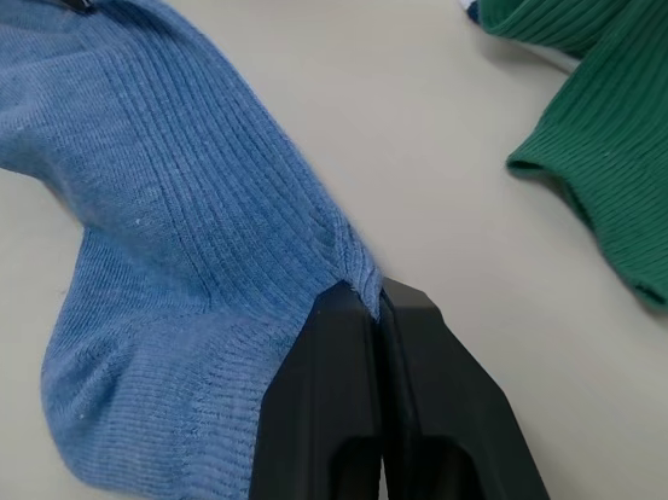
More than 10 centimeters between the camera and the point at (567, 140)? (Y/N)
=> Y
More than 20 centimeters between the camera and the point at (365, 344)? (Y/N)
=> N
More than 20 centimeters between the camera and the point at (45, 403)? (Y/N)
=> N
